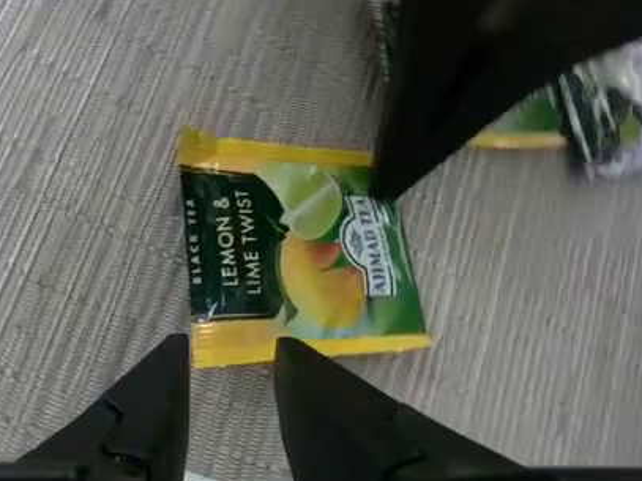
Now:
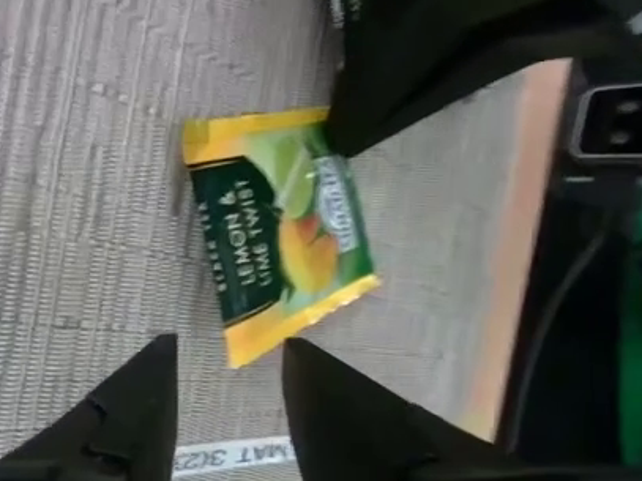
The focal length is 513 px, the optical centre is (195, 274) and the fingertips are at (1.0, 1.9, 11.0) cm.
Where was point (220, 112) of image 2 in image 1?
[237, 135]
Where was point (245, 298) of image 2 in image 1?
[225, 299]
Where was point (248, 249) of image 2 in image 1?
[236, 253]
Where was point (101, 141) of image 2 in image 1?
[105, 138]
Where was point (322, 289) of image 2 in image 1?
[341, 326]
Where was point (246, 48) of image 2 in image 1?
[276, 89]
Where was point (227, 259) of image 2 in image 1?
[211, 257]
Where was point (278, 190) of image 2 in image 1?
[287, 209]
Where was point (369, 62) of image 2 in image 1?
[404, 93]
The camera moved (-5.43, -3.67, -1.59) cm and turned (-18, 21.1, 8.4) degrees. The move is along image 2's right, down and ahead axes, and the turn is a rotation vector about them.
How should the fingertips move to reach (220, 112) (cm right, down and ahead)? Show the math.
Match in image 1: (237, 135)
Lens distortion: small
Without the rotation = (237, 135) rotated by (18, -21.1, -8.4) degrees = (-6, -66)
Disparity in x = -6 - 220 = -226 px
Pixels from centre = -6 - 195 = -201 px
Depth = (focal length * move right - pixels from centre * move ahead) / disparity = (513 * (-5.43) - (-201) * (-1.59)) / (-226) = (-2785.59 - 319.59) / (-226) = -3105.18 / (-226) = 13.7 cm
Right of the camera = (x - centre x) * depth / focal length = (220 - 195) * 13.7 / 513 = 0.7 cm
Down from the camera = (y - centre y) * depth / focal length = (112 - 274) * 13.7 / 513 = -4.3 cm
From the fingertips = (right, down, depth) - fingertips = (0.7, -4.3, 13.7) - (1.0, 1.9, 11.0) = (-0.3, -6.2, 2.7) cm
Between the fingers? no
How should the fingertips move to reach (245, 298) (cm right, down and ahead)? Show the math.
Match in image 1: (225, 299)
Lens distortion: small
Without the rotation = (225, 299) rotated by (18, -21.1, -8.4) degrees = (18, 140)
Disparity in x = 18 - 245 = -227 px
Pixels from centre = 18 - 195 = -177 px
Depth = (focal length * move right - pixels from centre * move ahead) / disparity = (513 * (-5.43) - (-177) * (-1.59)) / (-227) = (-2785.59 - 281.43) / (-227) = -3067.02 / (-227) = 13.5 cm
Right of the camera = (x - centre x) * depth / focal length = (245 - 195) * 13.5 / 513 = 1.3 cm
Down from the camera = (y - centre y) * depth / focal length = (298 - 274) * 13.5 / 513 = 0.6 cm
From the fingertips = (right, down, depth) - fingertips = (1.3, 0.6, 13.5) - (1.0, 1.9, 11.0) = (0.3, -1.3, 2.5) cm
Between the fingers? no
